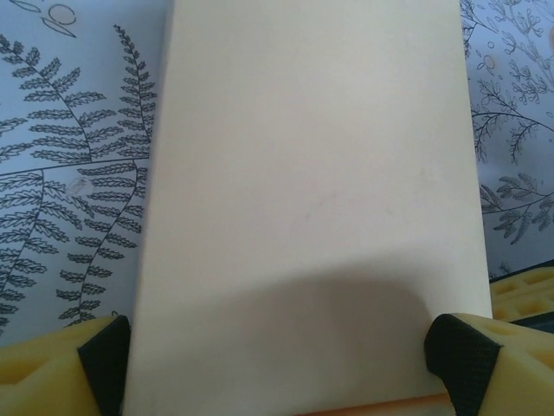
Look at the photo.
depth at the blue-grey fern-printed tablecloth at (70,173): 101 mm.
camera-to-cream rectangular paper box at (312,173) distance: 100 mm.
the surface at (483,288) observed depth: 109 mm.
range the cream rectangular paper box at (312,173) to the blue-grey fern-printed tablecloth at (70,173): 72 mm.
